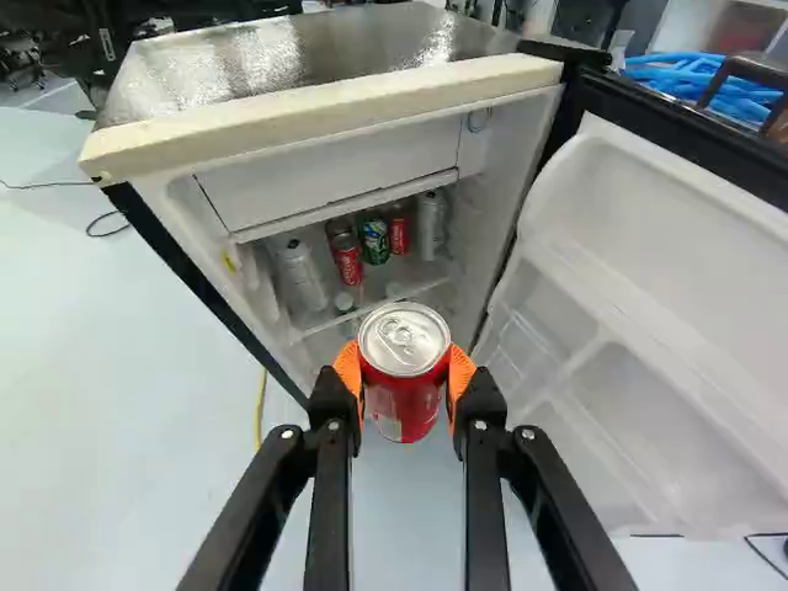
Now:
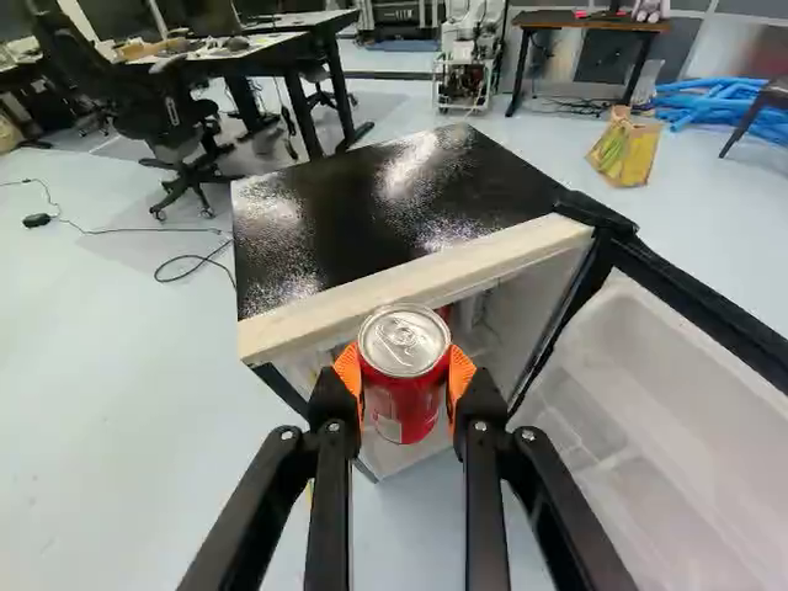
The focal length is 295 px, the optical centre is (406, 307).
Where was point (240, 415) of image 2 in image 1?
[180, 372]
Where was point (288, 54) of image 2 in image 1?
out of view
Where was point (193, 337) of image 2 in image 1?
[128, 293]
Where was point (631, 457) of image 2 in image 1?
[600, 346]
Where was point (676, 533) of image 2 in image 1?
[650, 431]
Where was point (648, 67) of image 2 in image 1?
[618, 37]
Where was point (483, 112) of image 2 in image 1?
hidden
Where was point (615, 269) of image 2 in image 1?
[586, 113]
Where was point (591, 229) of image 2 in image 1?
[560, 66]
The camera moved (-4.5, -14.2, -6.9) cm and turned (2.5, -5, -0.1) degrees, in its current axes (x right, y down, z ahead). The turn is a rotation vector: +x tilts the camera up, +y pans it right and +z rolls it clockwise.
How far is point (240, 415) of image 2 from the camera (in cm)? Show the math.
Match in image 1: (180, 372)
Lens distortion: small
Corrected for the turn = (180, 372) rotated by (-2.5, 5, 0.1) degrees = (216, 381)
Shift in y = 381 - 415 = -34 px
Pixels from centre = 381 - 307 = 74 px
Depth = (focal length * move down - pixels from centre * move ahead) / shift = (295 * (-14.2) - 74 * (-6.9)) / (-34) = (-4189 - (-510.6)) / (-34) = -3678.4 / (-34) = 108.2 cm
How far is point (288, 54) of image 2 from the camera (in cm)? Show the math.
Match in image 1: out of view, so can't triangulate
Estimated depth ~ 156.1 cm
